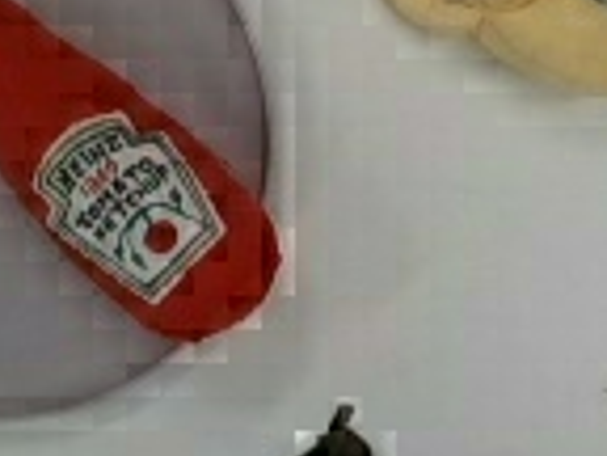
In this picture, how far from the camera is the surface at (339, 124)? 57.5 cm.
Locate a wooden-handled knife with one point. I don't see any wooden-handled knife in this image.
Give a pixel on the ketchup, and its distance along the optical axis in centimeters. (69, 141), 50.1 cm
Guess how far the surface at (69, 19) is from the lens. 55.7 cm.
